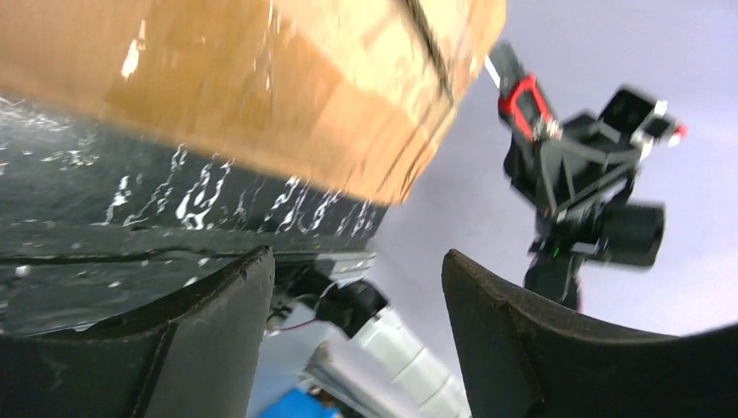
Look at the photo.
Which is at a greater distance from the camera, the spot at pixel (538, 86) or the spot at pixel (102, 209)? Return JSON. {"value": "spot at pixel (102, 209)"}
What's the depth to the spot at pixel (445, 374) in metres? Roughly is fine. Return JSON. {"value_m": 0.53}
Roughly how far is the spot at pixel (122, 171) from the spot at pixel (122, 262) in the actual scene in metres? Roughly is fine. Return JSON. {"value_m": 0.09}
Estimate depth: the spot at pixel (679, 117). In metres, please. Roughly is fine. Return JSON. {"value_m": 0.68}
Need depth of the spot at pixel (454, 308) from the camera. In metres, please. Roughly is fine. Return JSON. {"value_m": 0.13}
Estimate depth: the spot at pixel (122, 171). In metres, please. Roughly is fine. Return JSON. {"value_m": 0.30}
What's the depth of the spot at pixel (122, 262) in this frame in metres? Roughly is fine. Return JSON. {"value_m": 0.34}
